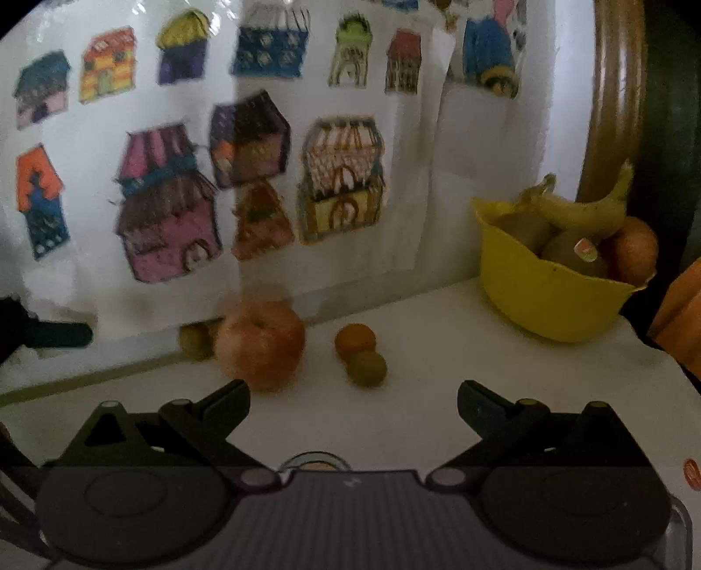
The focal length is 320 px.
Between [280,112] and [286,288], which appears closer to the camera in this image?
[280,112]

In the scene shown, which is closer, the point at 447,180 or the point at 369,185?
the point at 369,185

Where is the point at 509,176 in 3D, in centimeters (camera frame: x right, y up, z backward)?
(20.1, 16.5, -36.2)

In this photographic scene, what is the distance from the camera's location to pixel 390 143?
259mm

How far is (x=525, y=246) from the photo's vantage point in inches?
10.26

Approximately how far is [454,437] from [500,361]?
0.101 metres

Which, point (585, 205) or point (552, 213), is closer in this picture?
point (585, 205)

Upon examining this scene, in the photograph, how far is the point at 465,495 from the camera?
0.049 metres

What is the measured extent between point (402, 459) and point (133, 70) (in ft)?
1.021

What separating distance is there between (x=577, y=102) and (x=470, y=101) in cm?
19.3

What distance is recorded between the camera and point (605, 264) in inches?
8.65

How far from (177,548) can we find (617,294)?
1.038ft

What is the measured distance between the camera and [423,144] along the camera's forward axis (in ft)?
0.909

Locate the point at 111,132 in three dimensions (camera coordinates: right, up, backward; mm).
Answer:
(-158, 112, -146)

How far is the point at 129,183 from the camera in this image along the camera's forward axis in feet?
0.563

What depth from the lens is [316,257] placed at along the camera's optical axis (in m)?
0.276

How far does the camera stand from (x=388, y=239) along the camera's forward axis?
1.020 feet

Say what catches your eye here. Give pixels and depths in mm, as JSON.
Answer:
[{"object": "small orange fruit", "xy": [356, 341], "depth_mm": 260}, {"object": "small green fruit", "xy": [367, 368], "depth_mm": 241}, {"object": "reddish-yellow apple", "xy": [261, 344], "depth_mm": 209}, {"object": "yellow bowl", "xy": [535, 303], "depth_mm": 269}, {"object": "banana", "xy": [578, 211], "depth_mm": 248}]
